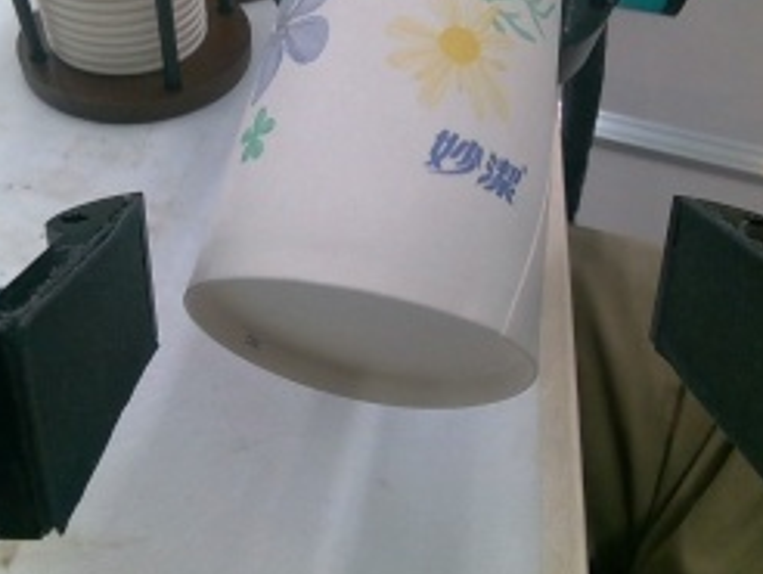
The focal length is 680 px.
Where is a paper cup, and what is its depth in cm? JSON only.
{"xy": [364, 283], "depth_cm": 8.3}
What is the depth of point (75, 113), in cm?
28.9
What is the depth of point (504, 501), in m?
0.197
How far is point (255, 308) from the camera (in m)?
0.096
